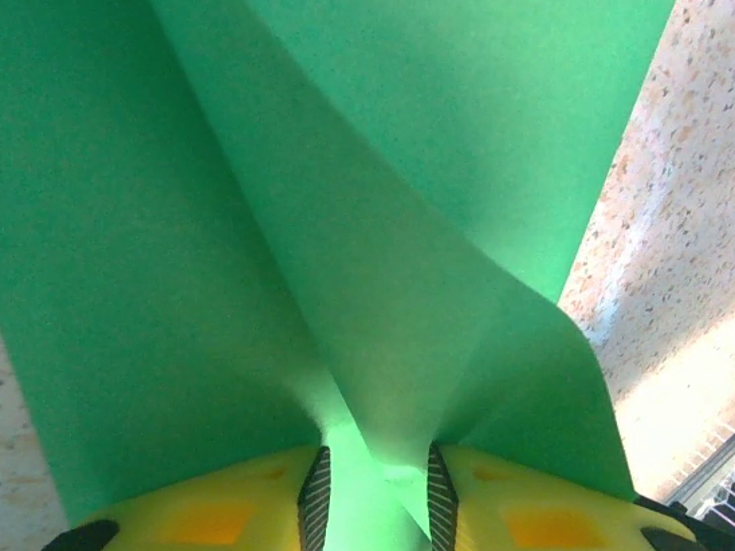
As far as I can tell, the spot at pixel (460, 93) is 3 in from the camera.
The 3D distance between the spot at pixel (707, 38) and the spot at pixel (480, 241) comes to 3 in.
Looking through the camera, the spot at pixel (110, 500) is about 3 in away.
The estimated depth of the spot at pixel (439, 211) from the camera is 3 in.
The spot at pixel (707, 38) appears at a camera distance of 4 in.
The spot at pixel (602, 77) is at a depth of 3 in.
The depth of the spot at pixel (358, 414) is 4 in.
